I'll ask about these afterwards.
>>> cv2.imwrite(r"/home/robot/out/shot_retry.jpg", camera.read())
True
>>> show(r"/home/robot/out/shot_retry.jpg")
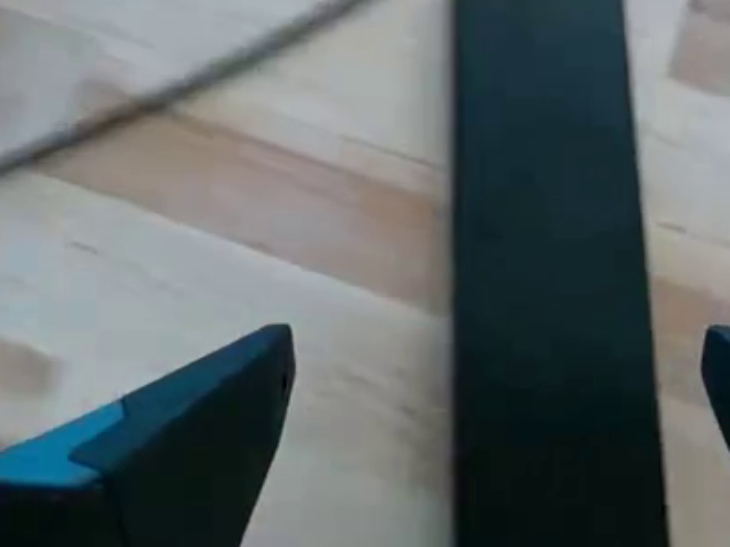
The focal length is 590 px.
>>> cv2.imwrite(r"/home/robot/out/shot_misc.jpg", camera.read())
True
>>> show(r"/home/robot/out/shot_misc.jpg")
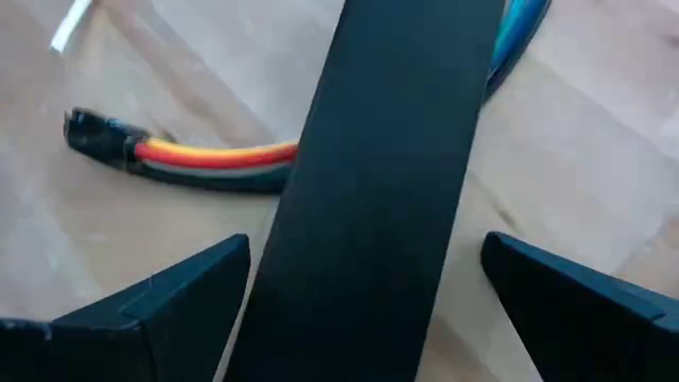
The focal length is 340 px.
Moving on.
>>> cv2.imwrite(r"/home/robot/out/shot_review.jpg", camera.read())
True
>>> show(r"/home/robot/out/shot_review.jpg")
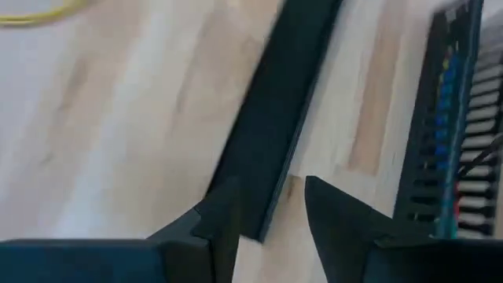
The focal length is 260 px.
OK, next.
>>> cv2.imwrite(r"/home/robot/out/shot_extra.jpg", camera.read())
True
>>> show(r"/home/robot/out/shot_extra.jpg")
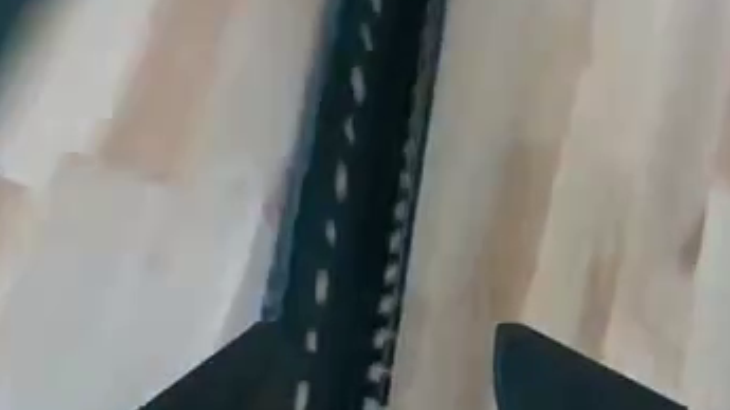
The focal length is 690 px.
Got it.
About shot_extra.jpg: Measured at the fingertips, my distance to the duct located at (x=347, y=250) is 202 millimeters.
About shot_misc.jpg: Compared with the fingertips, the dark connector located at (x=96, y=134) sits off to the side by 105 millimeters left.
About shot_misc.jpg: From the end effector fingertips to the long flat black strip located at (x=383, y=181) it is 25 millimeters.
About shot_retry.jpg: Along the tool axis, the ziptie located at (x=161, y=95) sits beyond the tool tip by 72 millimeters.
